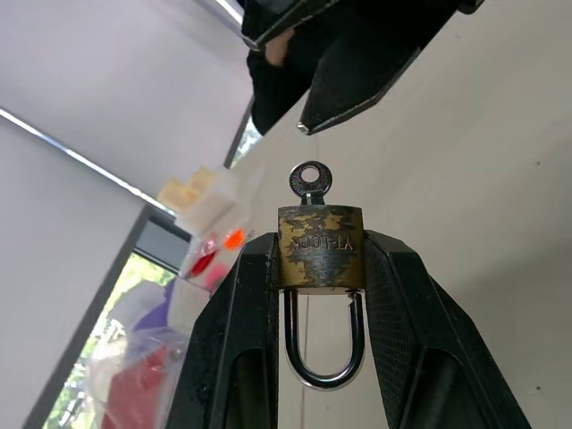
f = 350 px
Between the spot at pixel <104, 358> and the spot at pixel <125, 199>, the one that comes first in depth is the spot at pixel <104, 358>.
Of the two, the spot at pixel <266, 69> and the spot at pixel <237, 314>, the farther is the spot at pixel <266, 69>.
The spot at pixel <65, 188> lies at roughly 0.849 metres from the camera.
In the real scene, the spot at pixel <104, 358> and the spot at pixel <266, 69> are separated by 0.735 metres, point to point.
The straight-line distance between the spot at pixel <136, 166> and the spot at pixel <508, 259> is 0.988 metres.
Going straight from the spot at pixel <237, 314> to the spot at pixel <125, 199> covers 0.967 metres.
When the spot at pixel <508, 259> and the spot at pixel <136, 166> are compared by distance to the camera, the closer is the spot at pixel <508, 259>.
